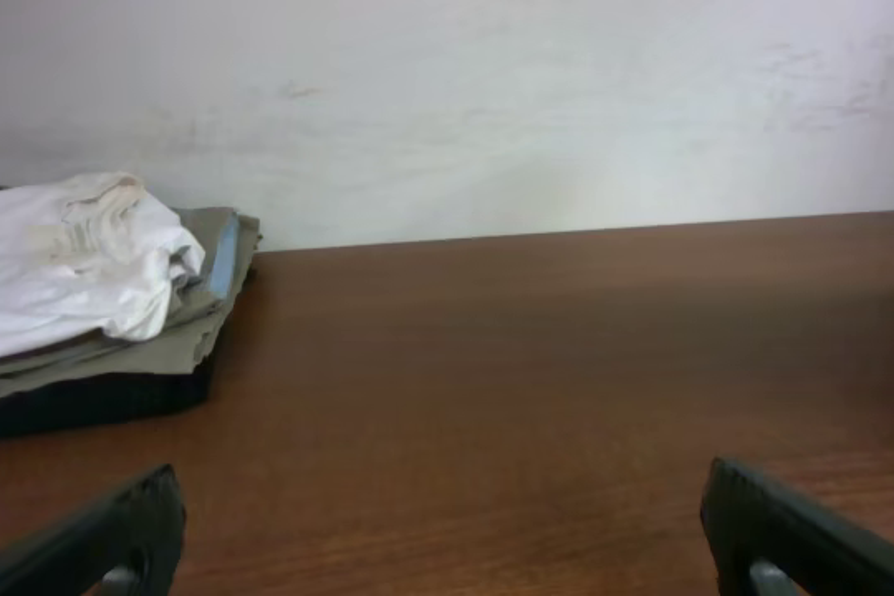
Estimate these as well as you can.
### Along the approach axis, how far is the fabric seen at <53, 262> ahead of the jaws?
Around 11.8 inches.

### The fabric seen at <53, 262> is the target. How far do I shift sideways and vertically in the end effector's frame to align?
Left by 11.6 inches, down by 3.1 inches.

